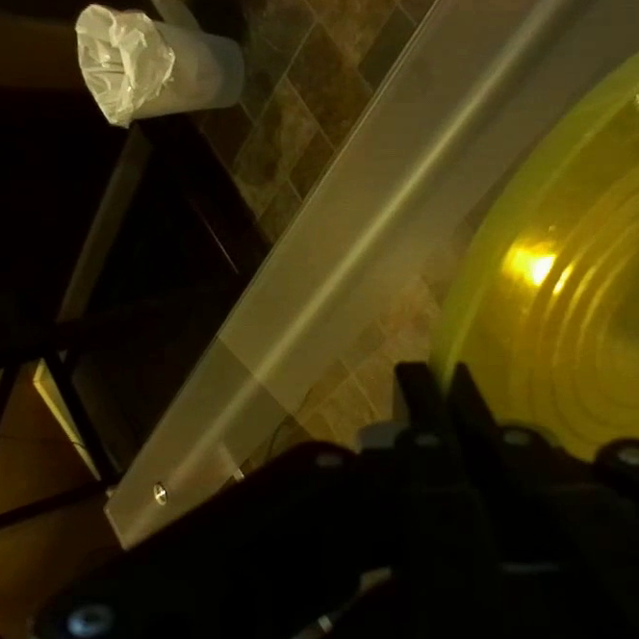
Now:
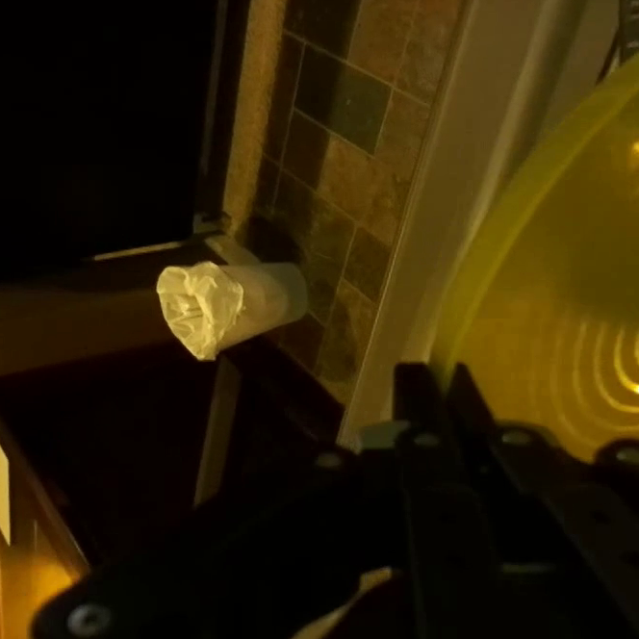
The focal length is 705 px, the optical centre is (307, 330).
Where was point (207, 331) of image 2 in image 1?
[125, 94]
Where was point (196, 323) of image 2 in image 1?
[114, 81]
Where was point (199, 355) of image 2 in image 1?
[111, 118]
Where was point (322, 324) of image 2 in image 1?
[252, 120]
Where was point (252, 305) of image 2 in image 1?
[181, 78]
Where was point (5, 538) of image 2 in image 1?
out of view
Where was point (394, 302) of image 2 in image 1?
[355, 154]
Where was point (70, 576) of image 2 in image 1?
out of view
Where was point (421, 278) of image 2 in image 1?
[393, 138]
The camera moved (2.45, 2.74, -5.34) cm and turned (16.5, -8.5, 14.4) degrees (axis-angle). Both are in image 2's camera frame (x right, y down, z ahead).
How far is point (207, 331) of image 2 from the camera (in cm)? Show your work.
In image 1: (125, 94)
Lens distortion: small
Without the rotation = (125, 94) rotated by (-16.5, 8.5, -14.4) degrees = (214, 343)
Parallax in y = 343 - 331 = 12 px
Pixels from centre = 343 - 330 = 13 px
Depth = (focal length × move down - pixels from centre × move ahead) / parallax = (705 × 2.74 - 13 × (-5.34)) / 12 = (1931.7 - (-69.42)) / 12 = 2001.12 / 12 = 166.8 cm
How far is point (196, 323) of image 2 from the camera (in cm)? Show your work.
In image 1: (114, 81)
Lens distortion: small
Without the rotation = (114, 81) rotated by (-16.5, 8.5, -14.4) degrees = (202, 334)
Parallax in y = 334 - 323 = 11 px
Pixels from centre = 334 - 330 = 4 px
Depth = (focal length × move down - pixels from centre × move ahead) / parallax = (705 × 2.74 - 4 × (-5.34)) / 11 = (1931.7 - (-21.36)) / 11 = 1953.06 / 11 = 177.6 cm
